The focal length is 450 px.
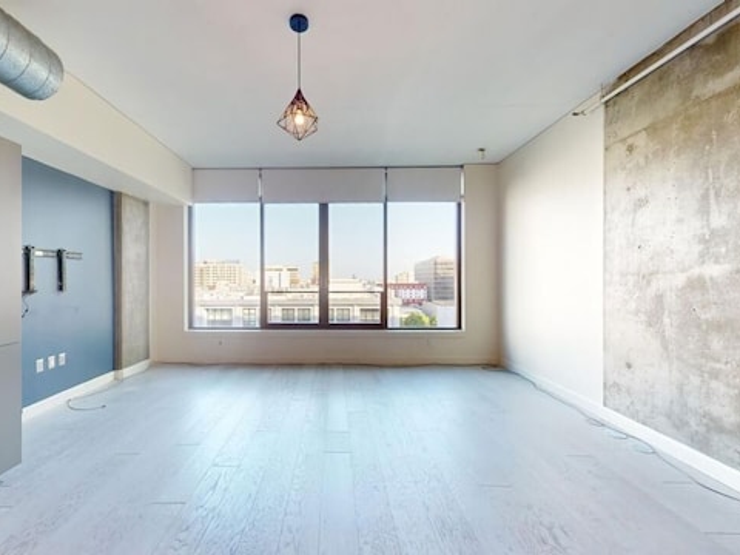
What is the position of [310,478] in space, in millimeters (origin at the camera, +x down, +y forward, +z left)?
(1261, 2801, 382)

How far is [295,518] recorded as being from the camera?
2.34 meters

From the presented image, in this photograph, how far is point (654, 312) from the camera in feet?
11.6

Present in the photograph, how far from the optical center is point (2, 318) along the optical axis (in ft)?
8.33

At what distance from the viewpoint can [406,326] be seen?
22.0ft

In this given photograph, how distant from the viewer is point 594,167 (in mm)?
4266

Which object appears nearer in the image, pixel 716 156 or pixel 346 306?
pixel 716 156

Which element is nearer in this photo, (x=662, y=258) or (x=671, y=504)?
(x=671, y=504)

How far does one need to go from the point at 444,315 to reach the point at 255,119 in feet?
12.6

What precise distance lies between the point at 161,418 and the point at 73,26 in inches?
121

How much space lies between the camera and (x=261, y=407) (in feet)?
14.0

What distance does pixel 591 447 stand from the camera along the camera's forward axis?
3.49 meters

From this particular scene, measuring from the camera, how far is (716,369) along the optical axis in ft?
9.83

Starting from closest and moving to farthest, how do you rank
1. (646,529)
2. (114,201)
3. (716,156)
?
(646,529)
(716,156)
(114,201)

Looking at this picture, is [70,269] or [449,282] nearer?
[70,269]

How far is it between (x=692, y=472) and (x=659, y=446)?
1.23 feet

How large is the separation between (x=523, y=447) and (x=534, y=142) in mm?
3516

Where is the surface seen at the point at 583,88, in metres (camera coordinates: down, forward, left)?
(-1.61, 4.03, -1.80)

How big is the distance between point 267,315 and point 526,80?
4.50 m

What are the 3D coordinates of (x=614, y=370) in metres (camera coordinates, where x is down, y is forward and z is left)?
(0.79, 4.01, -2.04)

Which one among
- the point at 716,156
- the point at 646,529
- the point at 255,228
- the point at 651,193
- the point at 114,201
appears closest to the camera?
the point at 646,529

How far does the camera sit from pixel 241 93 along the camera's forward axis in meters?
3.80

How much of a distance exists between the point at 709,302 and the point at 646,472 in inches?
45.3
